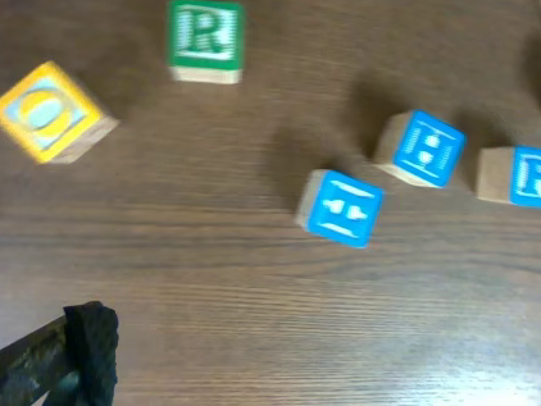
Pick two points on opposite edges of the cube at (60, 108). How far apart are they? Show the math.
Actual size: about 3.3 cm
Edge pixels: (23, 146), (82, 87)
Size in the image = sqrt((82 - 23)^2 + (146 - 87)^2) = 83 px
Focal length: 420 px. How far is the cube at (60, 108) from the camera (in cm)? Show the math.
Depth = focal length * actual size / size in the image = 420 * 3.3 / 83 = 16.7 cm
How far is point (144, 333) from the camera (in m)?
0.207
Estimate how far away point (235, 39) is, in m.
0.185
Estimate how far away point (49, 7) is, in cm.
19.5
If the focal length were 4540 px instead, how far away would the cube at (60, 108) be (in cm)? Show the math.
Depth = focal length * actual size / size in the image = 4540 * 3.3 / 83 = 180.5 cm
